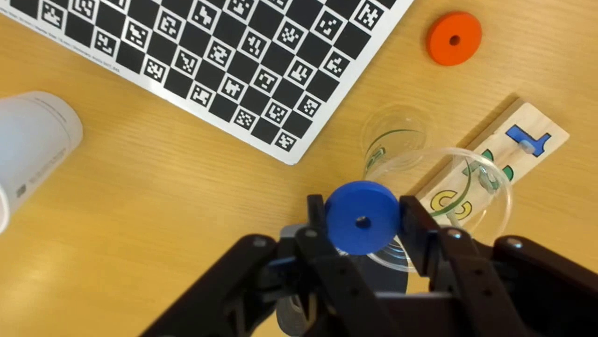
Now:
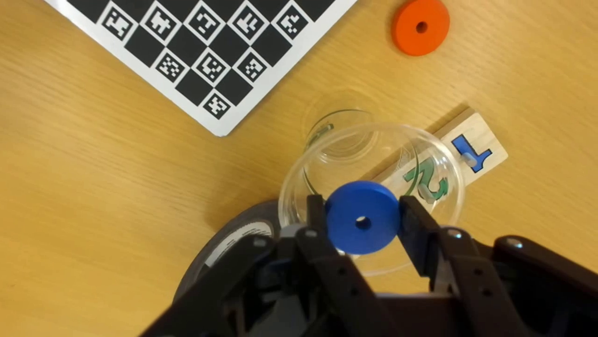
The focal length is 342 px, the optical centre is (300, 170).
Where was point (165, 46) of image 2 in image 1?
[238, 104]
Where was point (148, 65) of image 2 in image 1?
[228, 121]
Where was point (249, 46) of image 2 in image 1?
[304, 90]
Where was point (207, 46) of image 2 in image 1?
[270, 97]
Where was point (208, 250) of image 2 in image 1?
hidden
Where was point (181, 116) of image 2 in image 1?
[258, 154]
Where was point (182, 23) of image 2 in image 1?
[248, 84]
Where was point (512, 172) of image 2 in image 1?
[579, 148]
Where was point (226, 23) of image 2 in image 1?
[282, 77]
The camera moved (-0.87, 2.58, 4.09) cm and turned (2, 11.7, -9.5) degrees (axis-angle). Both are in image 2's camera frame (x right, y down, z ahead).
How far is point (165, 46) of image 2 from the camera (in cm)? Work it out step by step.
Same point in image 1: (238, 104)
Lens distortion: small
Without the rotation = (238, 104) rotated by (-2, -11.7, 9.5) degrees = (175, 97)
Parallax in y = 97 − 46 = 51 px
Pixels from centre = 97 − 170 = -73 px
Depth = (focal length × move down − pixels from centre × move ahead) ÷ parallax = (342 × 2.58 − (-73) × 4.09) ÷ 51 = (882.36 − (-298.57)) ÷ 51 = 1180.93 ÷ 51 = 23.2 cm
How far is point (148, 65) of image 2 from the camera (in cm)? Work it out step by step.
Same point in image 1: (228, 121)
Lens distortion: small
Without the rotation = (228, 121) rotated by (-2, -11.7, 9.5) degrees = (161, 112)
Parallax in y = 112 − 65 = 47 px
Pixels from centre = 112 − 170 = -58 px
Depth = (focal length × move down − pixels from centre × move ahead) ÷ parallax = (342 × 2.58 − (-58) × 4.09) ÷ 47 = (882.36 − (-237.22)) ÷ 47 = 1119.58 ÷ 47 = 23.8 cm
